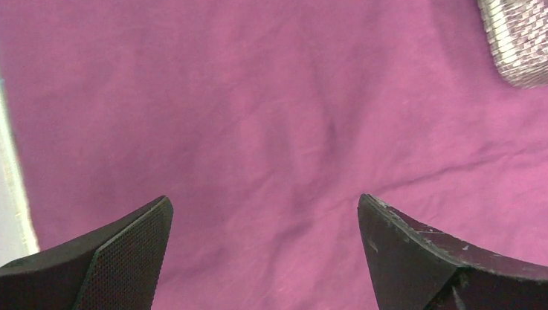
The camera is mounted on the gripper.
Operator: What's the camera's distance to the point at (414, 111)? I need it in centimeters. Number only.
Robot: 27.5
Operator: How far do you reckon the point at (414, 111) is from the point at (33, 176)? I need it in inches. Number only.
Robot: 12.3
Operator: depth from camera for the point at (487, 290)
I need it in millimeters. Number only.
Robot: 63
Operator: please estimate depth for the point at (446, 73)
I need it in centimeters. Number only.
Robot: 28.0
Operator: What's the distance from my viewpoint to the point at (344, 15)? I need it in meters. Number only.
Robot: 0.272
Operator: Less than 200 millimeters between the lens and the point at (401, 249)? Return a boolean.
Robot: True
